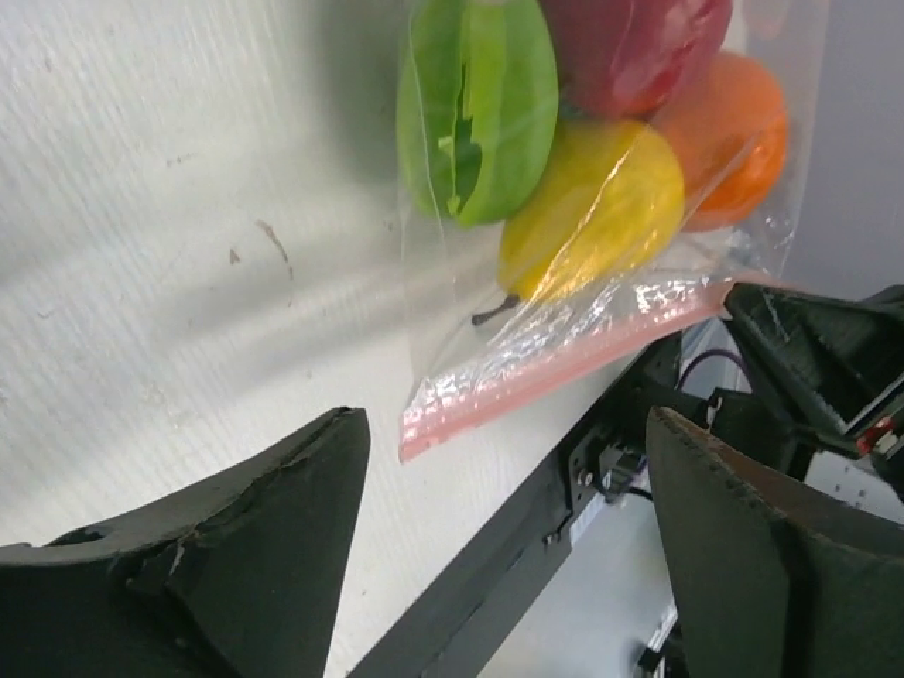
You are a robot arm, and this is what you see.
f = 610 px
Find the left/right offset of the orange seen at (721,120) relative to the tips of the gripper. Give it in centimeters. right by 9.0 cm
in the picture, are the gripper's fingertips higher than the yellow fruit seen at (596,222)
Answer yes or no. no
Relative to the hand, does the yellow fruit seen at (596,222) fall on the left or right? right
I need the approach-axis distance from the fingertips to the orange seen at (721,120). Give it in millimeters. approximately 153 mm
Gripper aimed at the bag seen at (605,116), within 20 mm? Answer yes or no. no
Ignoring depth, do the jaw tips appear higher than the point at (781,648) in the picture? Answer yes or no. yes
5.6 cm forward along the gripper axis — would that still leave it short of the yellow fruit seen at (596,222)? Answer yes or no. yes
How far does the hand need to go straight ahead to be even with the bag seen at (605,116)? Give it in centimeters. approximately 12.8 cm
